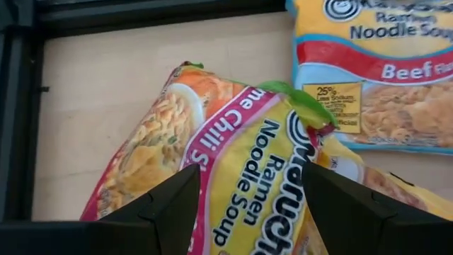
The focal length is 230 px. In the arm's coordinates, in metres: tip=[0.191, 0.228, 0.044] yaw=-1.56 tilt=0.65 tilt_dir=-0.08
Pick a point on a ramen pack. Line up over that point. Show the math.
Ramen pack: at (373, 47)
Going straight down, the gripper lands at: (238, 179)
Offset right in the picture ≈ 0.089 m
Offset up in the picture ≈ 0.084 m
Picture right, in the arm's axes = (cos(yaw), sin(yaw)) = (cos(-1.56), sin(-1.56)) = (0.011, -1.000)
Picture up, in the arm's axes = (-sin(yaw), cos(yaw)) = (1.000, 0.011)
Move = offset right * picture right + offset up * picture up = 0.089 * (0.011, -1.000) + 0.084 * (1.000, 0.011) = (0.085, -0.088) m
Target = tip + move = (0.191, 0.228) + (0.085, -0.088) = (0.276, 0.140) m
Length of the move = sqrt(0.085^2 + (-0.088)^2) = 0.122 m
Lined up before moving (within 0.02 m)? 0.122 >= 0.02, so no
